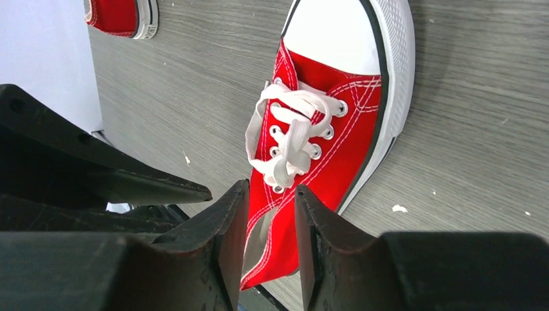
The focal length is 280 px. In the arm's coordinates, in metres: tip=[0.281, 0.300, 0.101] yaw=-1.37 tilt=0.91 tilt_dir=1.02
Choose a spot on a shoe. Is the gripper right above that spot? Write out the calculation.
Shoe: pixel (122, 17)
Spot straight below the gripper: (314, 168)
Gap right in the image ≈ -0.259 m
Gap up in the image ≈ 0.112 m
Image right, in the arm's axes = (cos(yaw), sin(yaw)) = (cos(-1.37), sin(-1.37)) = (0.199, -0.980)
Image up, in the arm's axes = (-sin(yaw), cos(yaw)) = (0.980, 0.199)
Move = gap right × image right + gap up × image up = -0.259 × (0.199, -0.980) + 0.112 × (0.980, 0.199) = (0.058, 0.276) m
New position = tip + move = (0.281, 0.300) + (0.058, 0.276) = (0.339, 0.576) m
Length of the move = √(0.058² + 0.276²) = 0.282 m
Lined up (within 0.02 m)? 0.282 ≥ 0.02, so no
